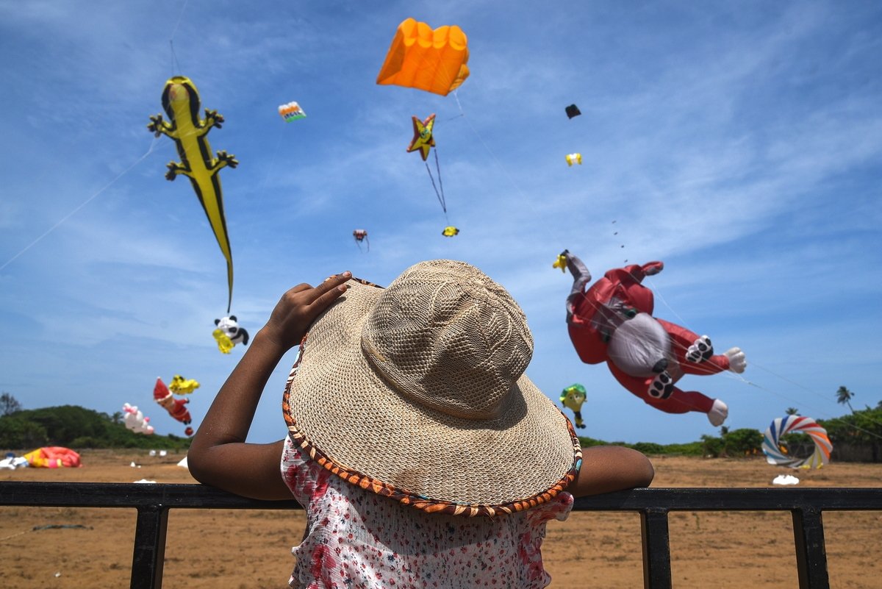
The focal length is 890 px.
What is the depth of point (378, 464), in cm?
105.3
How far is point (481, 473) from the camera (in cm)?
107.9
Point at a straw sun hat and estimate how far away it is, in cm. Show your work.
Position in the image: (431, 395)
Edges: (312, 329), (573, 477)
Size in pixels = sqrt((573 - 312)^2 + (477 - 329)^2) = 300 px
Physical size ≈ 37.0 cm
Depth = focal length * physical size / size in pixels = 890 * 37.0 / 300 = 109.8 cm
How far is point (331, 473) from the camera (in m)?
1.055
